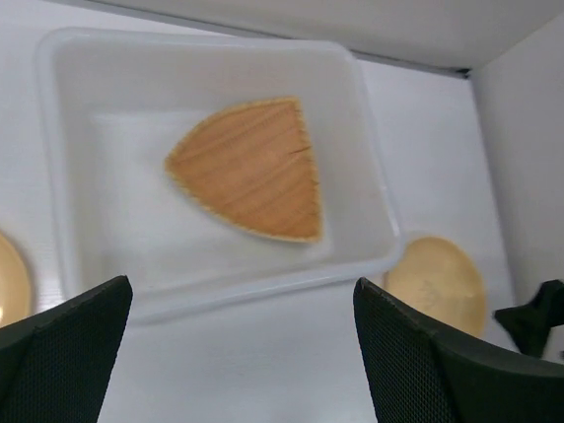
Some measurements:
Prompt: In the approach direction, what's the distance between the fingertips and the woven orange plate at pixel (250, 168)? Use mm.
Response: 335

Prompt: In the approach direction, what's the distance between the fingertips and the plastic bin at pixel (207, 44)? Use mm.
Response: 380

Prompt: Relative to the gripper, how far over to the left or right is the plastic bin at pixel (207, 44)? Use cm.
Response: left: 5.3

